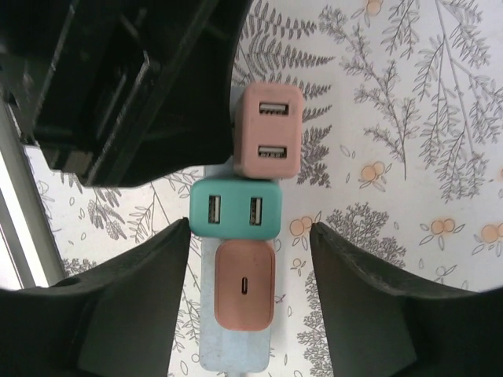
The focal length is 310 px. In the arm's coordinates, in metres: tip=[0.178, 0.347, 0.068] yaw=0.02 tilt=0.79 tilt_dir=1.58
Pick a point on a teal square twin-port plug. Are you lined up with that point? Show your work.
Teal square twin-port plug: pixel (236, 209)
Where the gripper would land if it went straight down: (249, 226)
Gap right in the image ≈ -0.006 m
Gap up in the image ≈ 0.011 m
Image right, in the arm's axes = (cos(yaw), sin(yaw)) = (cos(0.02), sin(0.02)) = (1.000, 0.020)
Image up, in the arm's axes = (-sin(yaw), cos(yaw)) = (-0.020, 1.000)
Move = gap right · image right + gap up · image up = -0.006 · (1.000, 0.020) + 0.011 · (-0.020, 1.000) = (-0.006, 0.011) m
Target = tip + move = (0.178, 0.347) + (-0.006, 0.011) = (0.172, 0.358) m
Distance to move = √((-0.006)² + 0.011²) = 0.013 m
Lined up (within 0.02 m)? 0.013 < 0.02, so yes
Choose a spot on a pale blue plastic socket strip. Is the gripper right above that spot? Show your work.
Pale blue plastic socket strip: pixel (236, 349)
Where the gripper would land if it went straight down: (249, 226)
Gap right in the image ≈ -0.009 m
Gap up in the image ≈ -0.083 m
Image right, in the arm's axes = (cos(yaw), sin(yaw)) = (cos(0.02), sin(0.02)) = (1.000, 0.020)
Image up, in the arm's axes = (-sin(yaw), cos(yaw)) = (-0.020, 1.000)
Move = gap right · image right + gap up · image up = -0.009 · (1.000, 0.020) + (-0.083) · (-0.020, 1.000) = (-0.007, -0.083) m
Target = tip + move = (0.178, 0.347) + (-0.007, -0.083) = (0.171, 0.264) m
Distance to move = √((-0.007)² + (-0.083)²) = 0.083 m
Lined up (within 0.02 m)? 0.083 ≥ 0.02, so no
